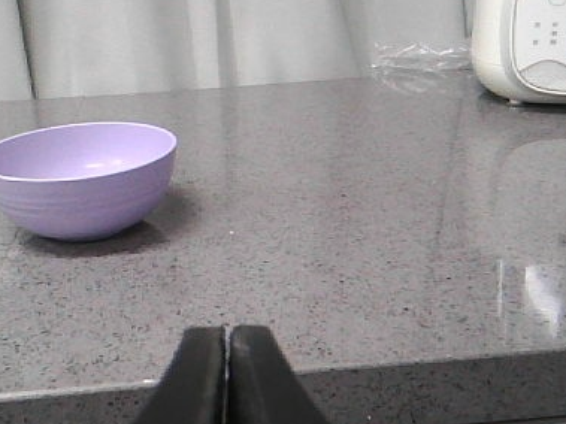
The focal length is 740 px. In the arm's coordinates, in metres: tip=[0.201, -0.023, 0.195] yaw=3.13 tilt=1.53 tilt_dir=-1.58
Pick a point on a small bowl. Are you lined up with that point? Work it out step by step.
Small bowl: pixel (85, 181)
Spot straight below the gripper: below the picture
Offset right in the picture ≈ -0.084 m
Offset up in the picture ≈ 0.313 m
Picture right, in the arm's axes = (cos(yaw), sin(yaw)) = (cos(3.13), sin(3.13)) = (-1.000, 0.012)
Picture up, in the arm's axes = (-sin(yaw), cos(yaw)) = (-0.012, -1.000)
Move = offset right · picture right + offset up · picture up = -0.084 · (-1.000, 0.012) + 0.313 · (-0.012, -1.000) = (0.080, -0.314) m
Goal = tip + move = (0.201, -0.023) + (0.080, -0.314) = (0.281, -0.337) m
Distance to move = √(0.080² + (-0.314)²) = 0.324 m
Lined up (within 0.02 m)? 0.324 ≥ 0.02, so no
